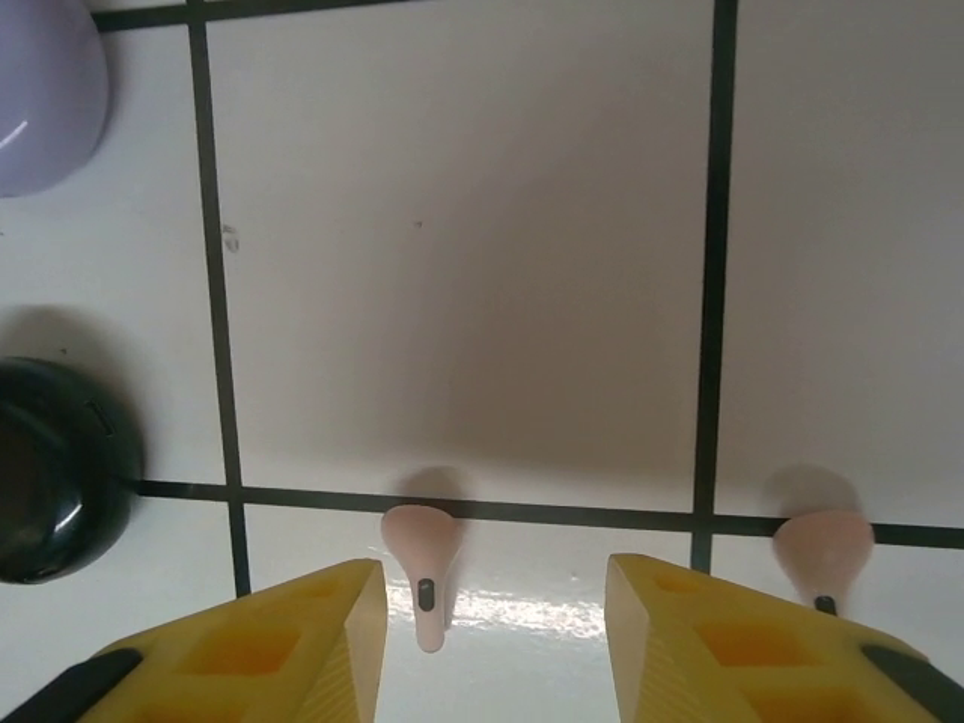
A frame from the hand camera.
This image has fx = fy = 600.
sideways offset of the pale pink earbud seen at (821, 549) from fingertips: right 5.7 centimeters
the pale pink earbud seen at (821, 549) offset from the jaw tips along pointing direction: 1.0 centimeters
